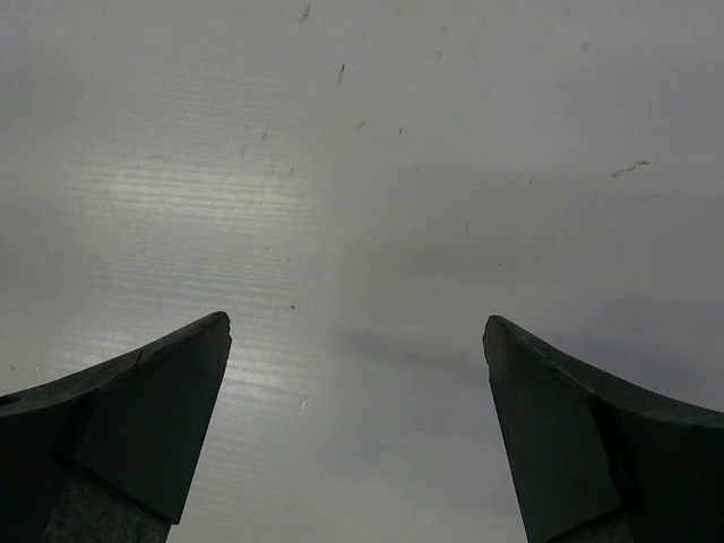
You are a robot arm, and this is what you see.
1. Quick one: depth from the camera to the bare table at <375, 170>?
approx. 8.8 inches
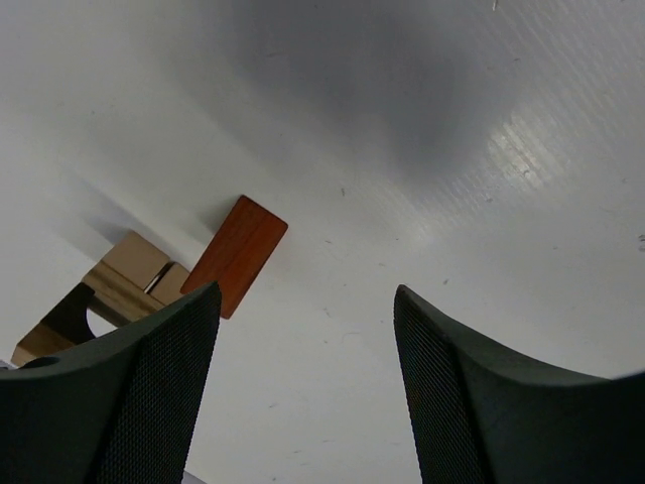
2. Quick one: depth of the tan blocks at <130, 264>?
approx. 9.4 inches
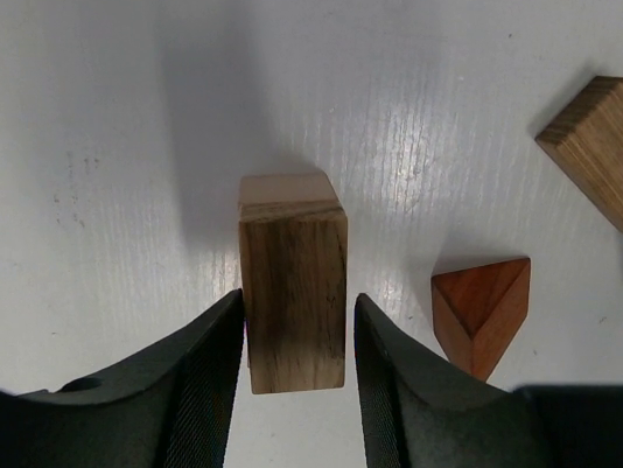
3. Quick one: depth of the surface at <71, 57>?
approx. 5.5 inches
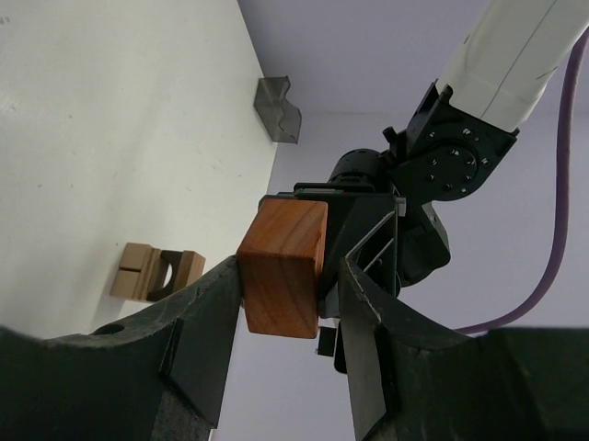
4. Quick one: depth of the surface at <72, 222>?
approx. 13.5 inches
